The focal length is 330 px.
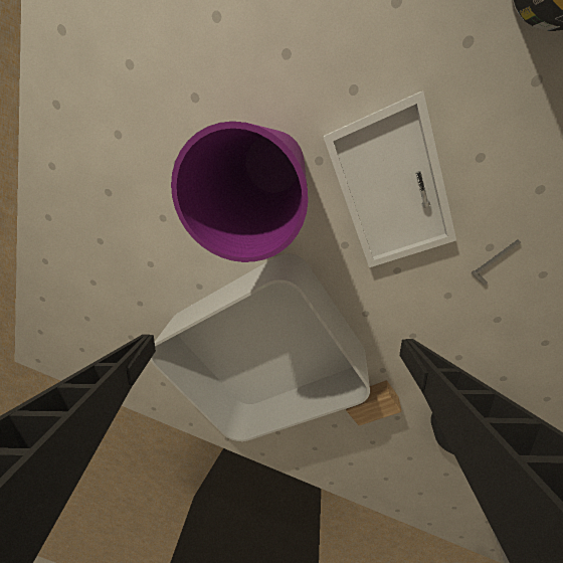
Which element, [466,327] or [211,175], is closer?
[211,175]

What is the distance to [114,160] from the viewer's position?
286mm

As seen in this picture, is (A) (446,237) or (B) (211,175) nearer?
(B) (211,175)

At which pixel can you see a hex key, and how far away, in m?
(493,260), 0.278 m

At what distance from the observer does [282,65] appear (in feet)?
0.774

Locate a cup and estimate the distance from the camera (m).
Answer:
[240, 190], 0.250 m

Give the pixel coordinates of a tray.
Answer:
(390, 182)

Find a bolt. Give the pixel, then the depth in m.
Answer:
(422, 190), 0.255 m

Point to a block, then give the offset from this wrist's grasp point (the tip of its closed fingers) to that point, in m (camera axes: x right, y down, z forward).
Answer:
(376,404), offset (0.102, 0.104, 0.210)

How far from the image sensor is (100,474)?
2276mm

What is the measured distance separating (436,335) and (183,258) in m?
0.262

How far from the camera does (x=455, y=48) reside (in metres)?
0.218

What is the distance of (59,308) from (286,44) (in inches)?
14.10

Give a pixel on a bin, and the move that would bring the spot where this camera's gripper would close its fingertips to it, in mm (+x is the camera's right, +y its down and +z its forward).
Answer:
(264, 352), offset (-17, 52, 225)

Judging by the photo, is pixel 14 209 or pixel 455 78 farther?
pixel 14 209

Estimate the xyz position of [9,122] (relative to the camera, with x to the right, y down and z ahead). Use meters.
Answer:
(-0.990, -0.580, 1.191)

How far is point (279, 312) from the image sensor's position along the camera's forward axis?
1.096ft

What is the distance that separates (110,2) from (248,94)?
11.3cm

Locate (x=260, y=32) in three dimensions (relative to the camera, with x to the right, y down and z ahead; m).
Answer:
(-0.014, -0.174, 0.228)

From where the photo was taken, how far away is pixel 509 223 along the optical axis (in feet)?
0.870

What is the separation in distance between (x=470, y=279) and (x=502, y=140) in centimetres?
11.5

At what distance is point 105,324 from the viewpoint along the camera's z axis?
14.97 inches

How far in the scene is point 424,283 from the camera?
0.300 meters
